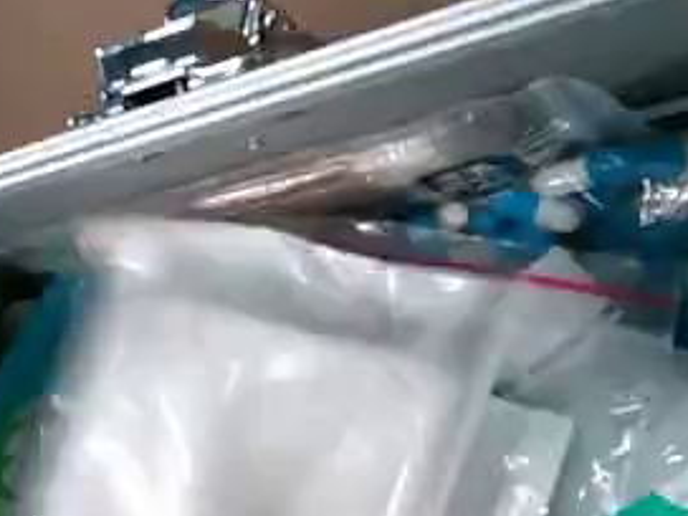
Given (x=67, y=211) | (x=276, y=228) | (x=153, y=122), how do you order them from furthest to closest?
1. (x=276, y=228)
2. (x=67, y=211)
3. (x=153, y=122)

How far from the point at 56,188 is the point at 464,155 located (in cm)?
7.6

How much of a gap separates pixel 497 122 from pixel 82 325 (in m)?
0.095

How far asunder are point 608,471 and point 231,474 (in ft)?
0.229

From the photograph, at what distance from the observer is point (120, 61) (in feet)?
0.473

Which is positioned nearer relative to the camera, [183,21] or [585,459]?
[183,21]

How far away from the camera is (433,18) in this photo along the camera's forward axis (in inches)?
4.99

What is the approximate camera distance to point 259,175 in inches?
7.27

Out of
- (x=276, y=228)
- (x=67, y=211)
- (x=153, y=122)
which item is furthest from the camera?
(x=276, y=228)

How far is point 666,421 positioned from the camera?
0.186 metres

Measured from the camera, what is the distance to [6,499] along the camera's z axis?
22.6 cm

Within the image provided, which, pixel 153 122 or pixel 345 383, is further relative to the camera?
pixel 345 383

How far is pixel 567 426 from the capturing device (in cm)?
18.9

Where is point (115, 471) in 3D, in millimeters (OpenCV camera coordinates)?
(-47, 44, 195)

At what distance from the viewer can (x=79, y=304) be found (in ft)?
0.768

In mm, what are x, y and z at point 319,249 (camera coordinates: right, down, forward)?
(-5, -2, 198)

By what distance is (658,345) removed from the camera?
195 mm

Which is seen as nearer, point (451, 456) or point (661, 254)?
point (451, 456)

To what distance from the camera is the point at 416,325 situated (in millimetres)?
196

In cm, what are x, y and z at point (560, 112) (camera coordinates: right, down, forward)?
(3.5, -2.4, 17.7)

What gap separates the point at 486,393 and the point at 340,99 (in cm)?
7.4

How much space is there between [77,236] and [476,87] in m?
0.090

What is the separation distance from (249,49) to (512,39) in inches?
1.57
